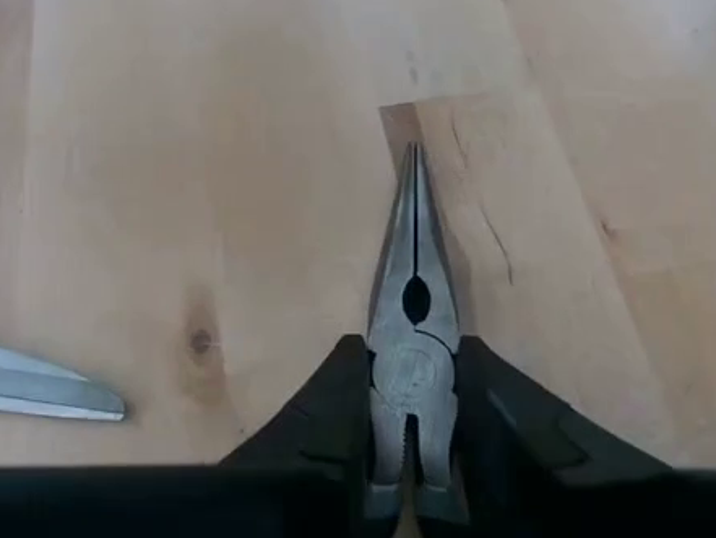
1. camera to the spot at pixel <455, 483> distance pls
8.8 cm
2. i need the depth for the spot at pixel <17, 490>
3.5 cm
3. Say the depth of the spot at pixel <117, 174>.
10.7 cm
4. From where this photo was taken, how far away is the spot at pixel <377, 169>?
10.9 cm
